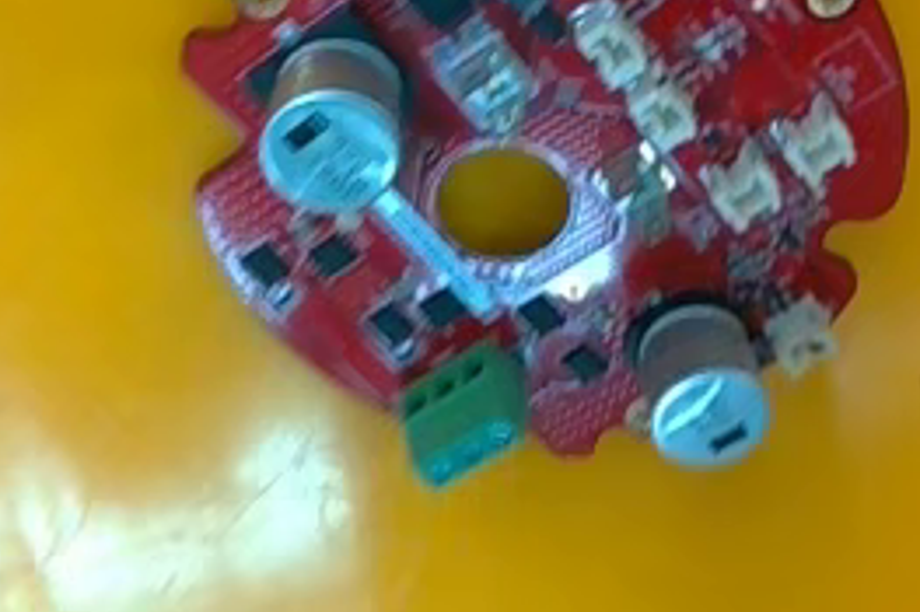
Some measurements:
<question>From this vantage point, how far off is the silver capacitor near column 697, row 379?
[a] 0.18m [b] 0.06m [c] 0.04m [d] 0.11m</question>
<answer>a</answer>
